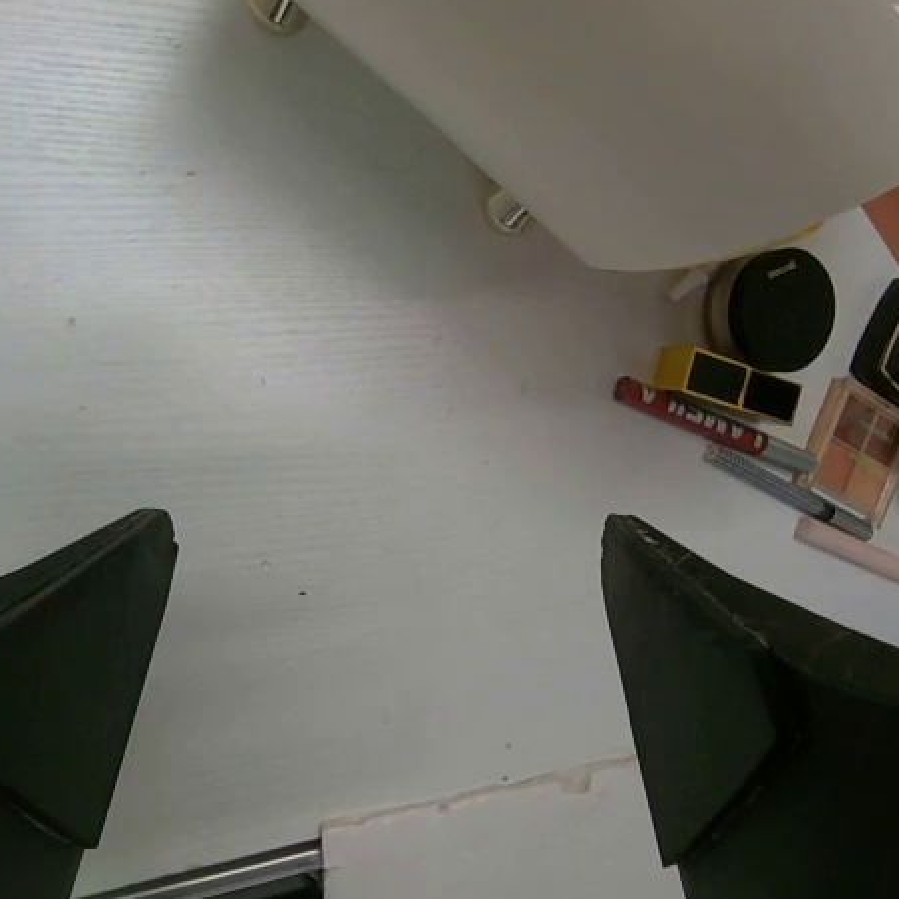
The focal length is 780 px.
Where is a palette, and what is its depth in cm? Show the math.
Position in the image: (856, 446)
Edges: (837, 499), (878, 398)
Span in the image = √((878 − 837)² + (499 − 398)²) = 109 px
Actual span ≈ 6.2 cm
Distance = focal length × actual span / span in the image = 780 × 6.2 / 109 = 44.4 cm
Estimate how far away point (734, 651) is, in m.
0.086
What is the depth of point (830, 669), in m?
0.074
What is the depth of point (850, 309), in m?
0.436
